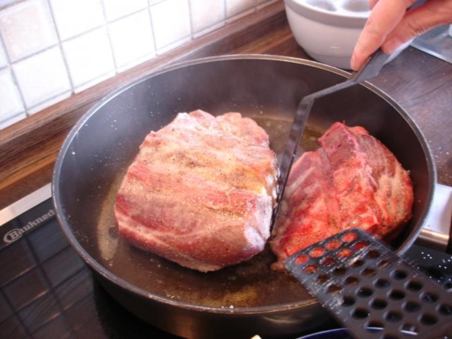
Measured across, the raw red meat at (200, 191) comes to 128 millimetres.
